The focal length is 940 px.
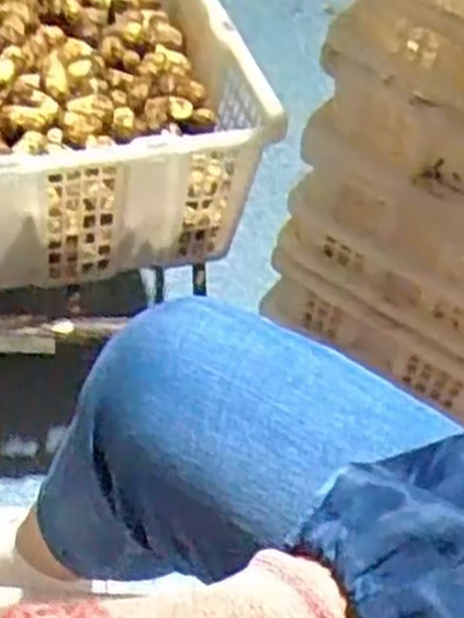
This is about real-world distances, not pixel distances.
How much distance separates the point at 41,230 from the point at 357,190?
0.256 meters

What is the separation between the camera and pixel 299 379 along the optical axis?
1.309 ft

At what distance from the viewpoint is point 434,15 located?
2.086 feet

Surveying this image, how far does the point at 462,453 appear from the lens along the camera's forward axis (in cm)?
34.1

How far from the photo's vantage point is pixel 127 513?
43.6cm

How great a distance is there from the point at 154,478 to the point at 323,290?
1.405 ft

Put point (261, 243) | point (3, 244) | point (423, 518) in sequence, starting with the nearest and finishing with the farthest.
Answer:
point (423, 518)
point (3, 244)
point (261, 243)

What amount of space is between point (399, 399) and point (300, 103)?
985mm

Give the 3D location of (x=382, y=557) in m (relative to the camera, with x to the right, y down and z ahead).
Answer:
(0.048, 0.080, 0.298)

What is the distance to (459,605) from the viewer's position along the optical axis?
0.292 m

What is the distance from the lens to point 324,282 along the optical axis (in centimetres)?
80.3

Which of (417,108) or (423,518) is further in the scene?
(417,108)

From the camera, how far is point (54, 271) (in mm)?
818

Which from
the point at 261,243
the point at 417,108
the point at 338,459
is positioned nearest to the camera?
the point at 338,459

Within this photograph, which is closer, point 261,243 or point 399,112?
point 399,112

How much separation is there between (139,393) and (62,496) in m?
0.166

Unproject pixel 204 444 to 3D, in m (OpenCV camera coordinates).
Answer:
(-0.012, 0.056, 0.388)

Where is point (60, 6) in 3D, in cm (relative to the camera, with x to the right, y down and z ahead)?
(-16.2, -28.2, 90.3)

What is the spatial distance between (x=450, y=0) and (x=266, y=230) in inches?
22.51

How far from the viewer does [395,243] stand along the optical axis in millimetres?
743

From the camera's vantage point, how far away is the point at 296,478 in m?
0.378

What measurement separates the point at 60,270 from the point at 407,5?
0.354 m

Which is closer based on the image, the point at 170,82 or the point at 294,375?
the point at 294,375
